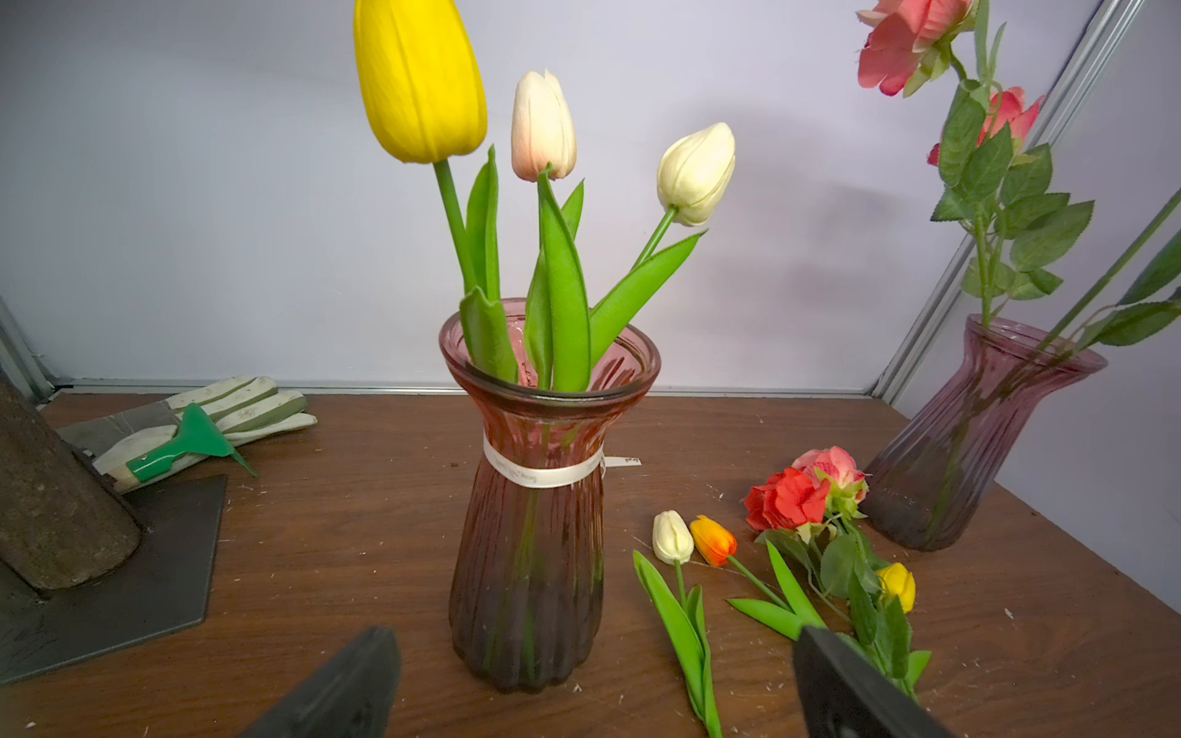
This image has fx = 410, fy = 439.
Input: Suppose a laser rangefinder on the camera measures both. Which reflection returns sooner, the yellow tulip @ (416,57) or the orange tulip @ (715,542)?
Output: The yellow tulip.
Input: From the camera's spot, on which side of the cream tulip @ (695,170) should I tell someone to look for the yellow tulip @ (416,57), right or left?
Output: Left.
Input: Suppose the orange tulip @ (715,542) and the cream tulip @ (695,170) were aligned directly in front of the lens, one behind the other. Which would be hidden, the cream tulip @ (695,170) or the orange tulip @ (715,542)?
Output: The orange tulip.
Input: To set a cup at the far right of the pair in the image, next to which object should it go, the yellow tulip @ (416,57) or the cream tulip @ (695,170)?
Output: The cream tulip.
